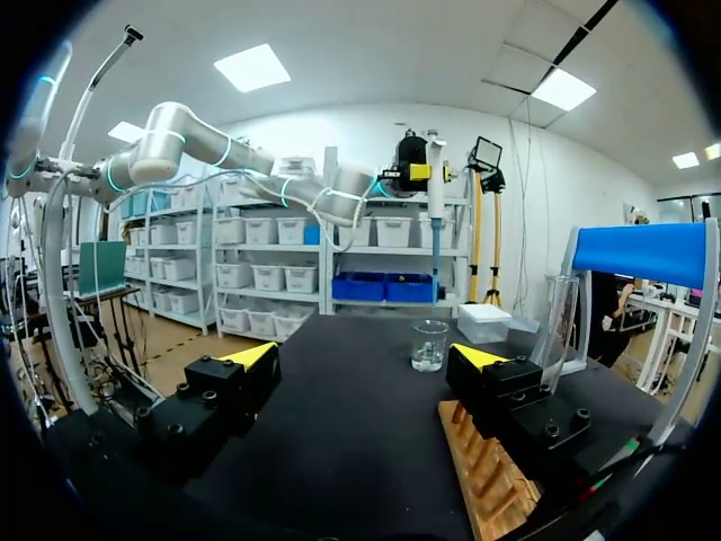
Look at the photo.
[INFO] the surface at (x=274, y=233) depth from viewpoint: 204.2 cm
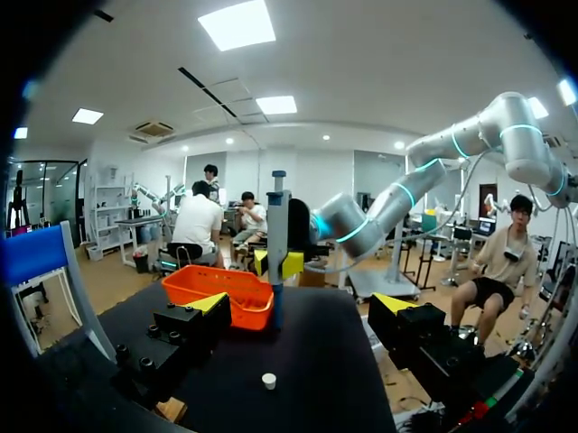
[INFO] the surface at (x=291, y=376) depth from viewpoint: 25.8 cm
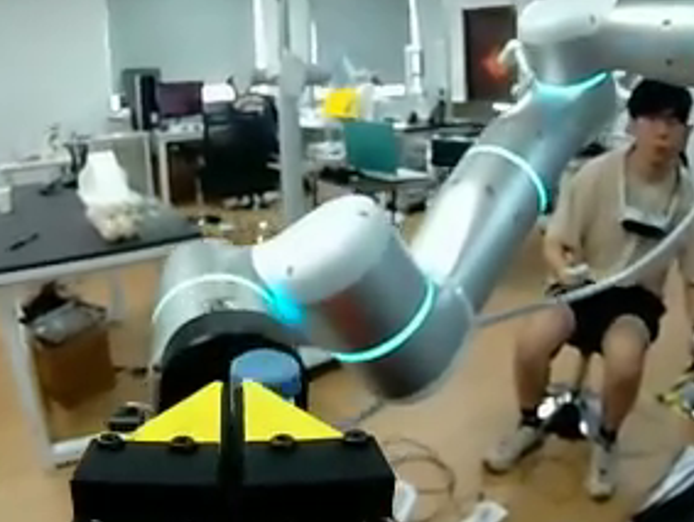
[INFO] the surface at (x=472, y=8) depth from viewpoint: 636.6 cm
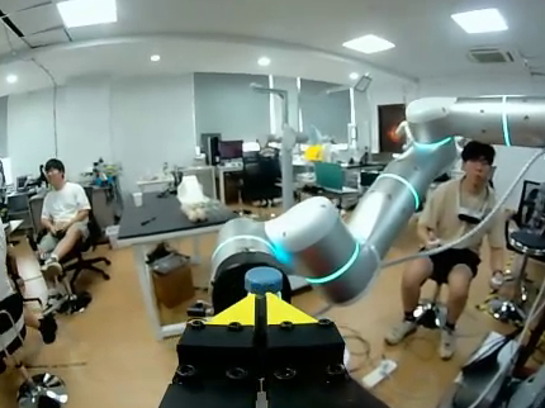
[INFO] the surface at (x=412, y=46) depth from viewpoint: 323.4 cm
